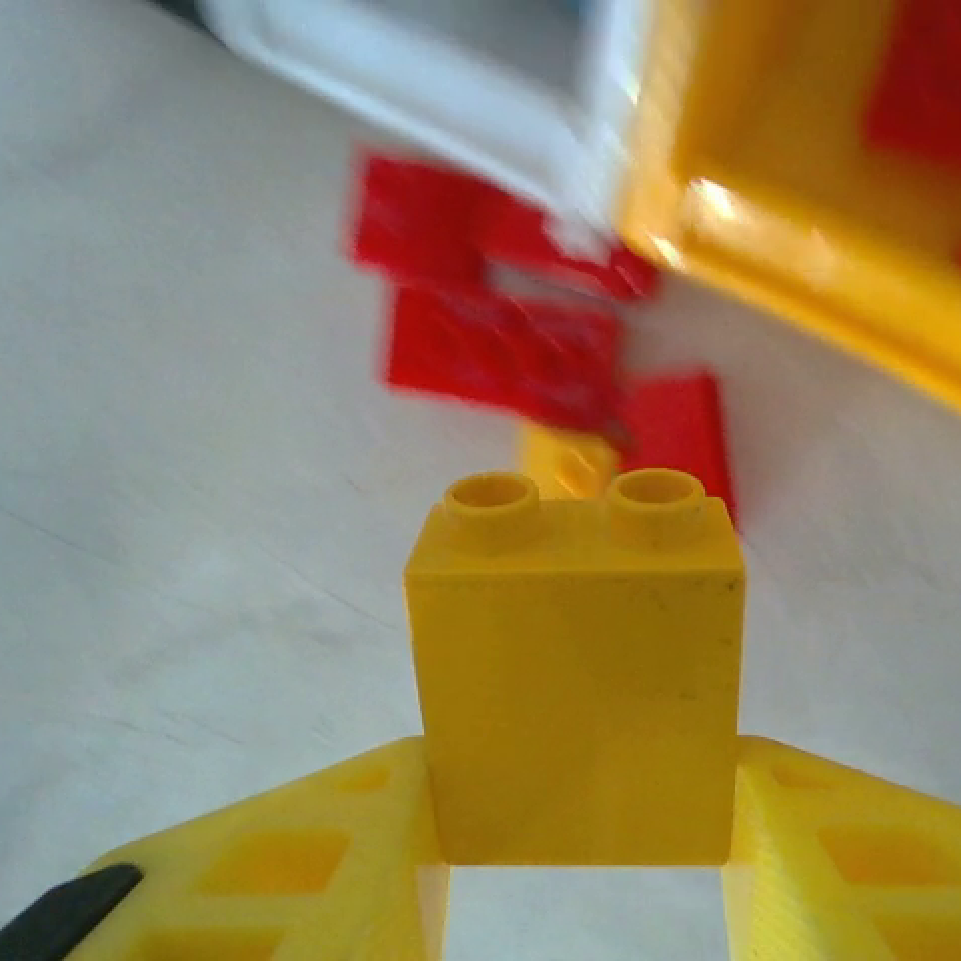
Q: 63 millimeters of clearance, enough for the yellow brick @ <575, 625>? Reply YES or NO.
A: YES
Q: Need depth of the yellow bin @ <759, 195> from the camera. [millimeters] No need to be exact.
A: 165
